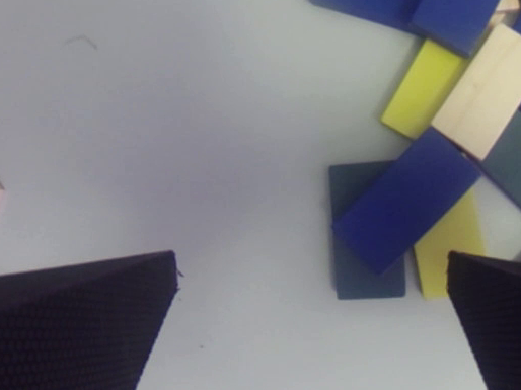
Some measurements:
Do you know how wide the blue brick near [407, 199] is?
1. 21 mm
2. 11 mm
Answer: 1
How far does the wood-coloured brick near [493, 97] lie from the point of view of this shot?
1. 129 mm
2. 212 mm
3. 79 mm
4. 349 mm
Answer: 1
What distance is the dark green brick near [367, 281] from the camera at?
1. 63 mm
2. 636 mm
3. 137 mm
4. 295 mm
Answer: 3
How much length does the blue brick near [407, 199] have?
1. 83 mm
2. 23 mm
3. 43 mm
4. 12 mm
Answer: 3
